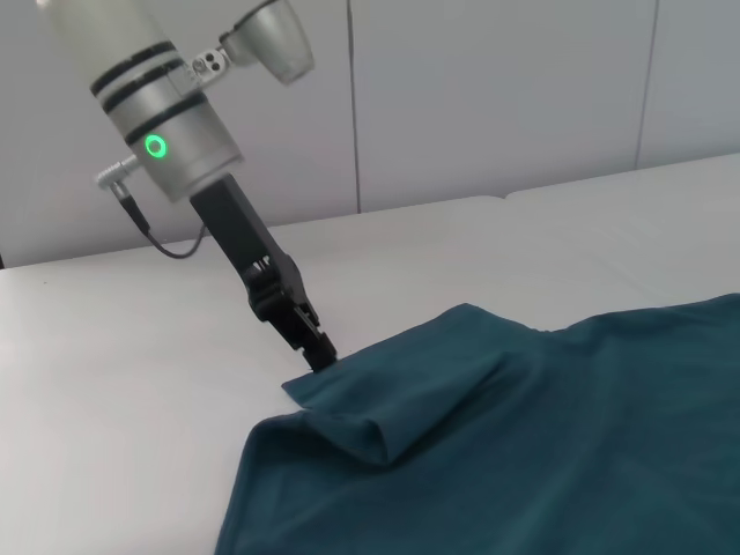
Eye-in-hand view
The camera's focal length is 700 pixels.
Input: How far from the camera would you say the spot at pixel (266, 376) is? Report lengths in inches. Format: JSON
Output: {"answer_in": 21.5}
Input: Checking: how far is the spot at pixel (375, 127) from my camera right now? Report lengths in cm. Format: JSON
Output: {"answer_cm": 81.6}
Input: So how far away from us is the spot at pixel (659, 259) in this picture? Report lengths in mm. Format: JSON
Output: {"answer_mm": 696}
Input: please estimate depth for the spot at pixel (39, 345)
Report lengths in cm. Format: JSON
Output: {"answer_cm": 60.3}
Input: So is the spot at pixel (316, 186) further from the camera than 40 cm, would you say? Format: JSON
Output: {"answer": true}
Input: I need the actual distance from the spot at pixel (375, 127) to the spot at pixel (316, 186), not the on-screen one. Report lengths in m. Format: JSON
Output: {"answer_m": 0.098}
